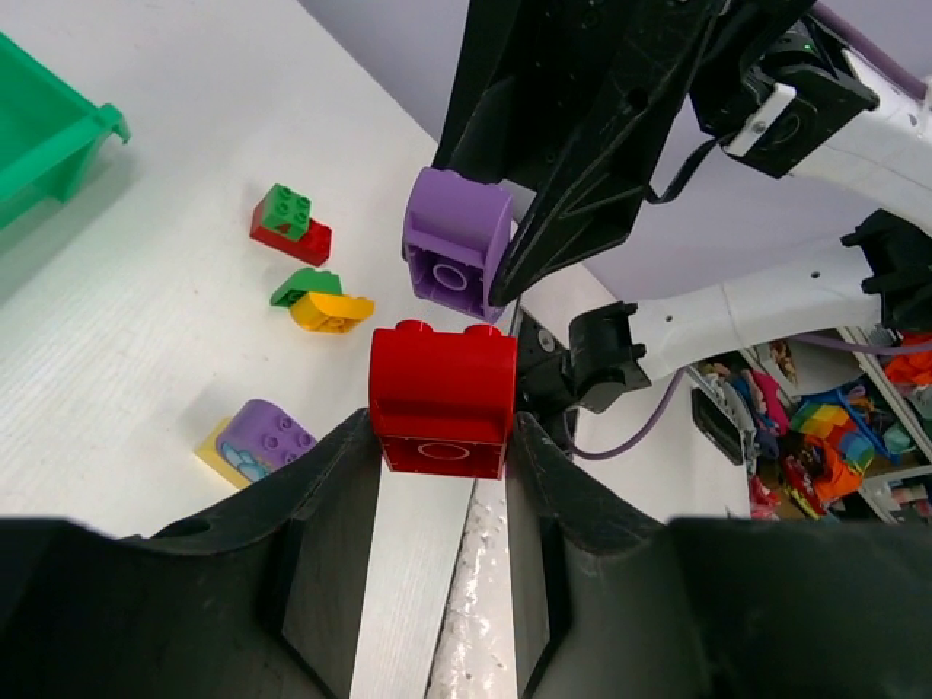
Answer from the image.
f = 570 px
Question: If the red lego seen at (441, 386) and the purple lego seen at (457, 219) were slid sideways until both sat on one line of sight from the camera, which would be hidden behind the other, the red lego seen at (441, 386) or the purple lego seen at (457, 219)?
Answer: the purple lego

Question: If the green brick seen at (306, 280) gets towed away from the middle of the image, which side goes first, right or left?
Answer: left

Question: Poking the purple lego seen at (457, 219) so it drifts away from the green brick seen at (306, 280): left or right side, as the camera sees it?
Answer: left

